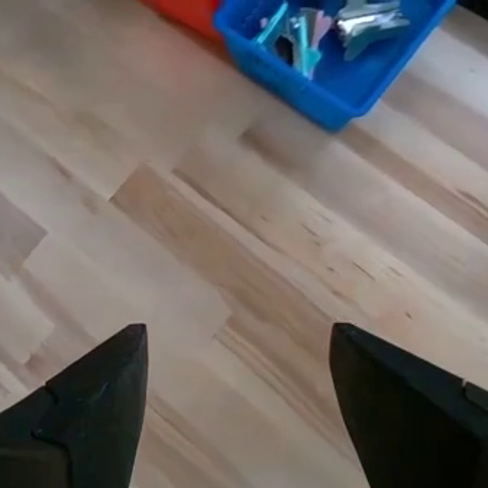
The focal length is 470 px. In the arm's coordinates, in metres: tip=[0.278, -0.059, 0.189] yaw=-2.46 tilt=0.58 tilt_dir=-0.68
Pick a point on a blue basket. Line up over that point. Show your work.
Blue basket: pixel (358, 80)
Going straight down, the gripper lands at: (259, 353)
Gap right in the picture ≈ 0.074 m
Gap up in the picture ≈ 0.191 m
Picture right, in the arm's axes = (cos(yaw), sin(yaw)) = (cos(-2.46), sin(-2.46)) = (-0.777, -0.630)
Picture up, in the arm's axes = (-sin(yaw), cos(yaw)) = (0.630, -0.777)
Move = gap right × picture right + gap up × picture up = 0.074 × (-0.777, -0.630) + 0.191 × (0.630, -0.777) = (0.063, -0.195) m
New position = tip + move = (0.278, -0.059) + (0.063, -0.195) = (0.341, -0.254) m
Distance to move = √(0.063² + (-0.195)²) = 0.205 m
Lined up already (within 0.02 m)? 0.205 ≥ 0.02, so no
